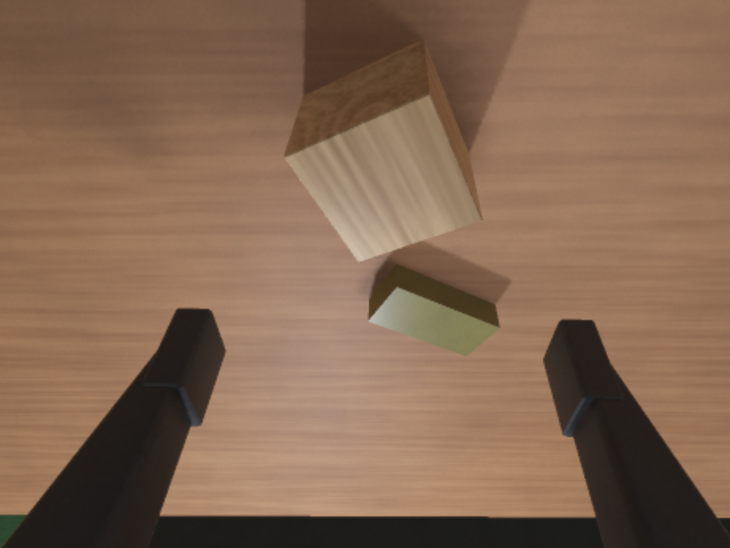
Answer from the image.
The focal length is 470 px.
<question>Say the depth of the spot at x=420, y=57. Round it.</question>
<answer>Looks like 13 centimetres.</answer>
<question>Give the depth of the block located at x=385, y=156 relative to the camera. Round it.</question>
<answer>I'd estimate 12 centimetres.</answer>
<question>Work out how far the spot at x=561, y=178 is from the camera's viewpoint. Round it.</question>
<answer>16 centimetres or so.</answer>
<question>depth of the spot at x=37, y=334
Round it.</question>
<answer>Maybe 25 centimetres.</answer>
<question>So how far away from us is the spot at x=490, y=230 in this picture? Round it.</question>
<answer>It's about 18 centimetres away.</answer>
